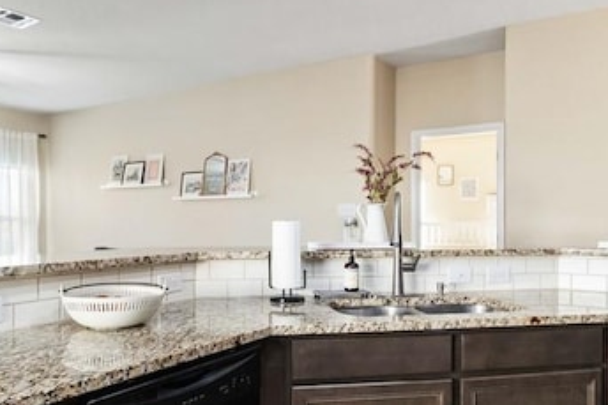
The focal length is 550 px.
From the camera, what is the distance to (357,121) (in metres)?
4.96

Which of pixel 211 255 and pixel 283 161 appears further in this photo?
pixel 283 161

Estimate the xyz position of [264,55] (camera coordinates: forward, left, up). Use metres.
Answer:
(4.99, 0.35, 1.28)

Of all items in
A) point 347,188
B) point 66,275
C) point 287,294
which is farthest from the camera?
point 347,188

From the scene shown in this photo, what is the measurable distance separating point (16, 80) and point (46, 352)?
512cm

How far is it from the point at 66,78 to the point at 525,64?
14.1 feet

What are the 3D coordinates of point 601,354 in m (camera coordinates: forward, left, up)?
(1.99, -1.08, -0.56)

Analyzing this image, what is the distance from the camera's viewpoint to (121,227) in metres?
6.76

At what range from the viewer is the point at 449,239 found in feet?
19.7

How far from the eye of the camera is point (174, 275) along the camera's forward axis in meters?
2.30

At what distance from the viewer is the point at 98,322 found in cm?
165

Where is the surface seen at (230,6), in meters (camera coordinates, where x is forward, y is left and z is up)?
(3.83, 0.50, 1.31)

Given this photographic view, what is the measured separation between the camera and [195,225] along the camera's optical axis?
6.07 meters

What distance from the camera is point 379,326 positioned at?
1812 mm

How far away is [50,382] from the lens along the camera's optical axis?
3.67 ft

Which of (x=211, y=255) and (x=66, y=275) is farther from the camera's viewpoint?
(x=211, y=255)

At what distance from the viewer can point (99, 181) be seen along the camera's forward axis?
700cm

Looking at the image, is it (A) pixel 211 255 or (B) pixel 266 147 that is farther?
(B) pixel 266 147

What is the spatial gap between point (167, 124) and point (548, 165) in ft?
13.5

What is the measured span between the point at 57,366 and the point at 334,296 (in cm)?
131

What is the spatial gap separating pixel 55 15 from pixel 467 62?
3301 mm

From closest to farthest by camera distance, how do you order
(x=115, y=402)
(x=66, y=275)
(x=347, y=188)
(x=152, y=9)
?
1. (x=115, y=402)
2. (x=66, y=275)
3. (x=152, y=9)
4. (x=347, y=188)

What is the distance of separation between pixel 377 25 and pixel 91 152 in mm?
4424
